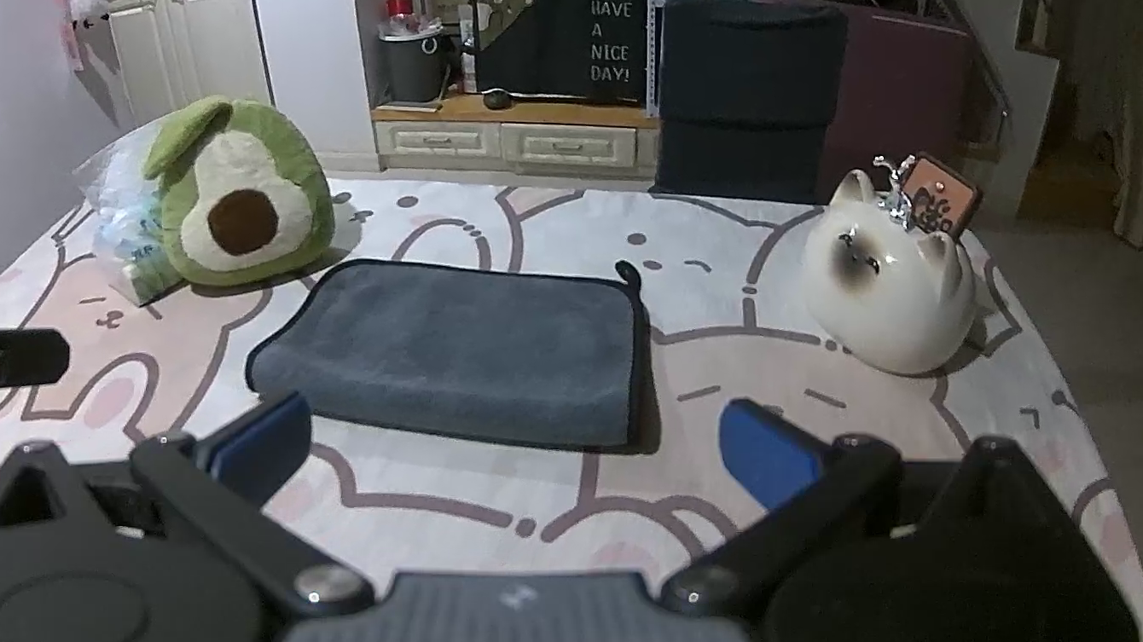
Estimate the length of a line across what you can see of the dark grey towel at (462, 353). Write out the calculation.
Physical size ≈ 30.4 cm
Edge pixels: (254, 350), (643, 356)
Size in the image = sqrt((643 - 254)^2 + (356 - 350)^2) = 389 px
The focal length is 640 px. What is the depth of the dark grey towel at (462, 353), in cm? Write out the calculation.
Distance from the camera = focal length * physical size / size in the image = 640 * 30.4 / 389 = 50.0 cm
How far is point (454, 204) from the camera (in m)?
0.71
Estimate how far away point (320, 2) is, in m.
2.13
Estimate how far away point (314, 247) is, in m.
0.61
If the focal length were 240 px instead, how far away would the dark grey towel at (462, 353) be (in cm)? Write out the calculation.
Distance from the camera = focal length * physical size / size in the image = 240 * 30.4 / 389 = 18.8 cm
